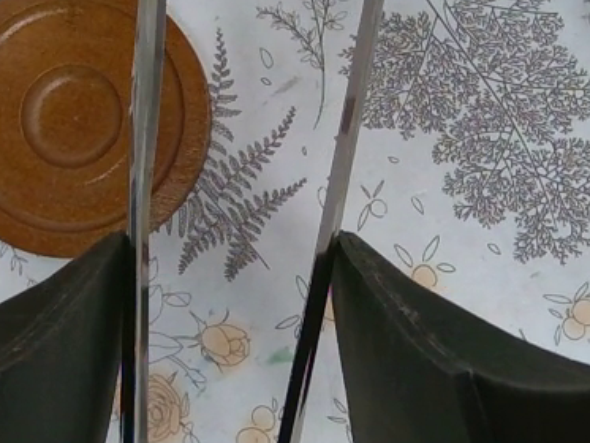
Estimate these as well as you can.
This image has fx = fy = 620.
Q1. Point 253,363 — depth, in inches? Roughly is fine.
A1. About 10 inches.

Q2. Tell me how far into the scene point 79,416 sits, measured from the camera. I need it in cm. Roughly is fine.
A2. About 10 centimeters.

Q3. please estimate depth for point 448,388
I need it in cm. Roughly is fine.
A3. About 7 centimeters.

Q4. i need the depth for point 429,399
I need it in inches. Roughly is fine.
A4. About 3 inches.

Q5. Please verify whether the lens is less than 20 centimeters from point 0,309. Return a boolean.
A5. True

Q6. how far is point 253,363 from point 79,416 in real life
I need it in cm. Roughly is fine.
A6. About 15 centimeters.

